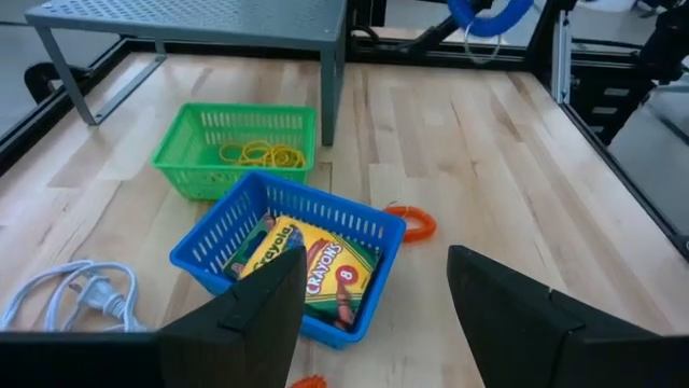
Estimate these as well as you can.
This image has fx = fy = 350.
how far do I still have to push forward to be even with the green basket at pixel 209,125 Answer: 316mm.
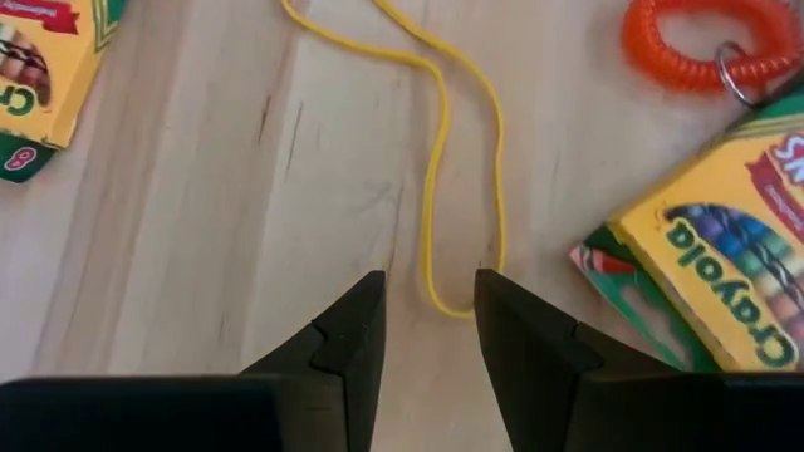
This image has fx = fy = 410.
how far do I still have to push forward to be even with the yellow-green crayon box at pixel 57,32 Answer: 65mm.
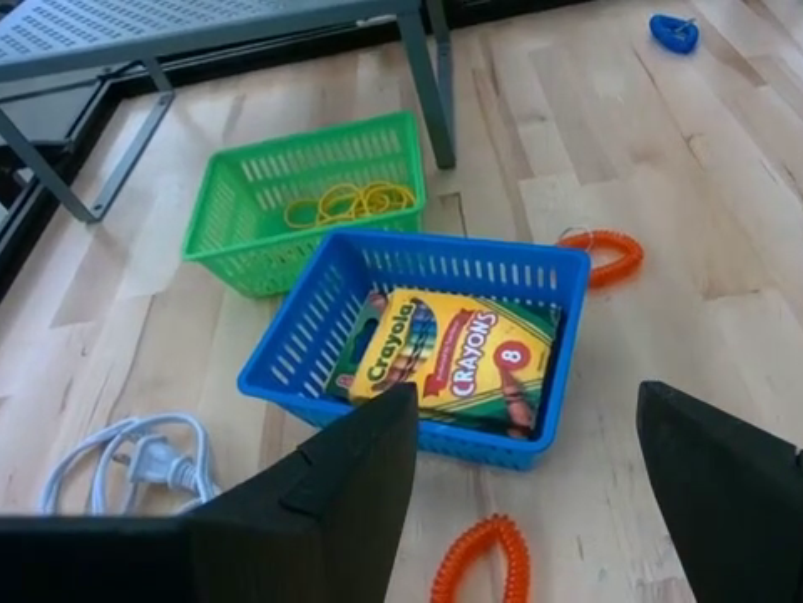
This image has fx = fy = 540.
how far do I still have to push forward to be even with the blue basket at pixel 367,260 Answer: 213mm.
